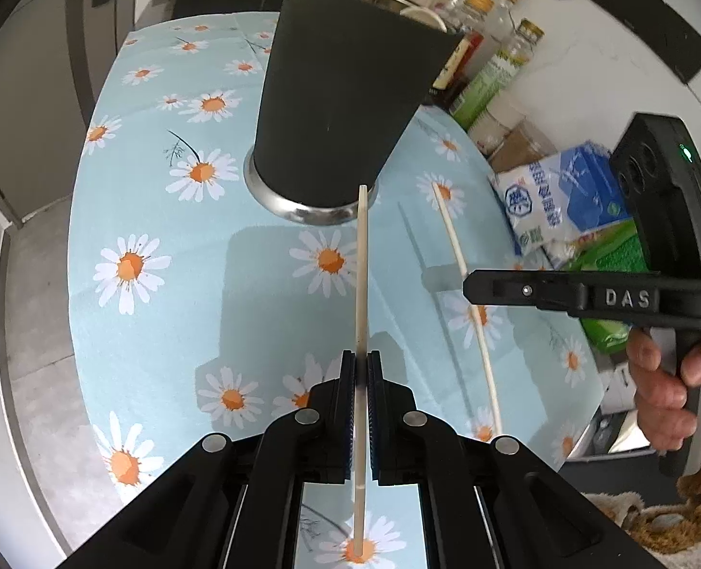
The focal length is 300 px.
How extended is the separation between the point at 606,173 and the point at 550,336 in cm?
20.7

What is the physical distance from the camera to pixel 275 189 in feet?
0.692

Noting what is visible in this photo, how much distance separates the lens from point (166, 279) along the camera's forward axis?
0.567 ft

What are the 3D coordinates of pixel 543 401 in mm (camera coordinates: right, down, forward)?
(185, 114, 226)

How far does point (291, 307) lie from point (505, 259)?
0.739 feet

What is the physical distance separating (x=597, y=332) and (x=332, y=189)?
356 millimetres

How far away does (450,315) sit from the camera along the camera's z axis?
23.1cm

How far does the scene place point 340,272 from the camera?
21.6 centimetres

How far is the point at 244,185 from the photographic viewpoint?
8.71 inches

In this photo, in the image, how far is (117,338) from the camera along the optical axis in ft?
0.479

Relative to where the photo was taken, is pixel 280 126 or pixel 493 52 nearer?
pixel 280 126

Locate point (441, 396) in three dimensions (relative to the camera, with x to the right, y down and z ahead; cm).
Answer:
(6.6, 8.2, 19.9)

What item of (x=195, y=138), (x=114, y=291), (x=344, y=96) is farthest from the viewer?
(x=195, y=138)

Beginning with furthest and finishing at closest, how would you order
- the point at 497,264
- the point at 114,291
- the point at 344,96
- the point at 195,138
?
the point at 497,264 → the point at 195,138 → the point at 114,291 → the point at 344,96

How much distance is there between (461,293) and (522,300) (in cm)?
10.0

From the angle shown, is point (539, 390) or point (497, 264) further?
point (497, 264)

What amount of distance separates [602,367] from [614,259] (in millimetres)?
149

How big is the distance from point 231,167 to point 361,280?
0.168 meters

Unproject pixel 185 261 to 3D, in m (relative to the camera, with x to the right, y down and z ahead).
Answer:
(-0.114, -0.016, 0.182)

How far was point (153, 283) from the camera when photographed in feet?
0.553

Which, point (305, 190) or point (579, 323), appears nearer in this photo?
point (305, 190)

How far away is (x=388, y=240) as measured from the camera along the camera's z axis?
24.2cm

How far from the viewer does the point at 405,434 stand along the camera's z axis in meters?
0.074
